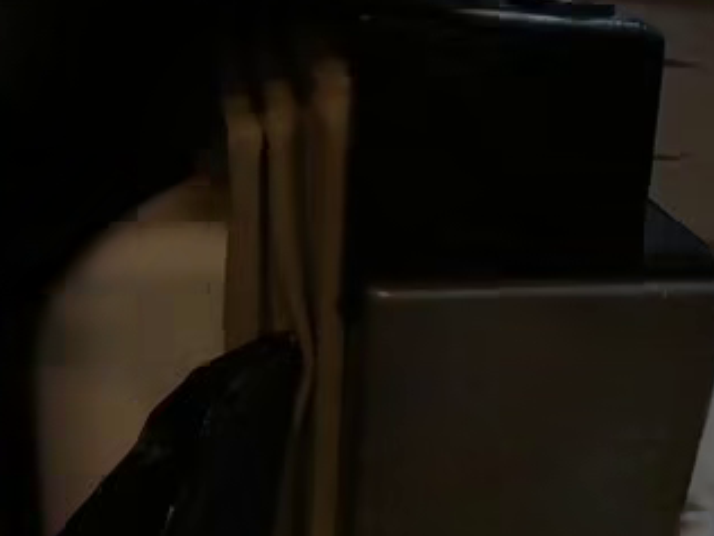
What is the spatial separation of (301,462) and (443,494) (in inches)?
0.76

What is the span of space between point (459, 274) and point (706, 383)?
0.037m

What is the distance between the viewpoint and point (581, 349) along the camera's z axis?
0.369 feet

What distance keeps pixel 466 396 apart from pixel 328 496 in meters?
0.022

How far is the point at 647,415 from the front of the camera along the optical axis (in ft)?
0.384

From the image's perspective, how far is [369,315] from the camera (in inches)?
4.25

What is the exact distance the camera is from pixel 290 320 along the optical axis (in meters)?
0.113

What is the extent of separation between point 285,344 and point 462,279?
2.3cm

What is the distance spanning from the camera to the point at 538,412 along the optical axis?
116mm

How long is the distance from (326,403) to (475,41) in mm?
47

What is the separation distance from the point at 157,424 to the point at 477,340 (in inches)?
1.54

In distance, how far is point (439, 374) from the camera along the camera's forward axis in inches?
4.42

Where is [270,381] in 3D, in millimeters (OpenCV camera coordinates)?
(-10, 13, 108)

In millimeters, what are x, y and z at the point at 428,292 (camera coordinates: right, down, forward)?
(9, 3, 108)

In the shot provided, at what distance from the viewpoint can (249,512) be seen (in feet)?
0.316

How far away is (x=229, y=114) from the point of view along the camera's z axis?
10.8 centimetres

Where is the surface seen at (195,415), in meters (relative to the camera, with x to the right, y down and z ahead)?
(-0.015, 0.014, 0.093)

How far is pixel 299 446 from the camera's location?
0.118m
